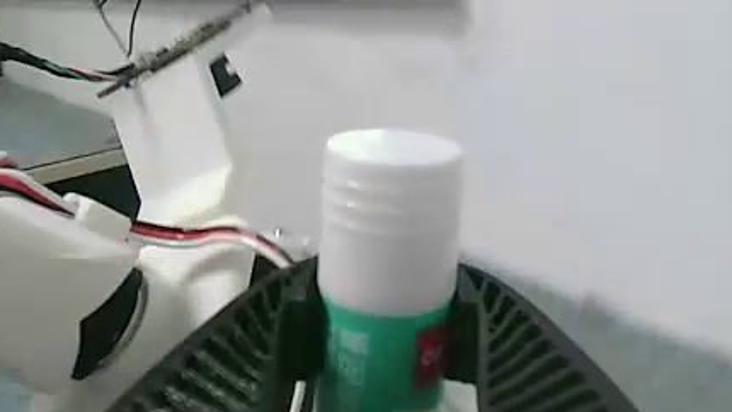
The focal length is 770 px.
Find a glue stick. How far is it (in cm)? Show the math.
Pixel: (385, 278)
Edge pixels: (324, 328), (445, 333)
Span in the image = √((445 − 324)² + (333 − 328)²) = 121 px
True span ≈ 1.9 cm
Depth = focal length × true span ÷ span in the image = 770 × 1.9 ÷ 121 = 12.1 cm
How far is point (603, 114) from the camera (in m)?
0.58
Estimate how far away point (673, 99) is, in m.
0.53
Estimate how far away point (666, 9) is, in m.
0.52
